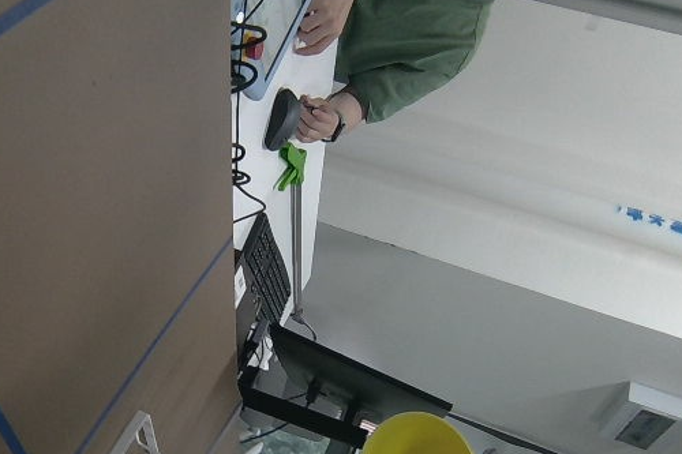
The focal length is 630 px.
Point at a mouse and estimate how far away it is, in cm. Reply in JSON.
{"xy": [284, 120], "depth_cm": 110.3}
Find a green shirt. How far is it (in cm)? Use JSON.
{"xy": [411, 36], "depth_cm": 136.3}
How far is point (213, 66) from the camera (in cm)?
61.9
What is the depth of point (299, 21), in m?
1.01
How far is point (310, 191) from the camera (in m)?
1.43
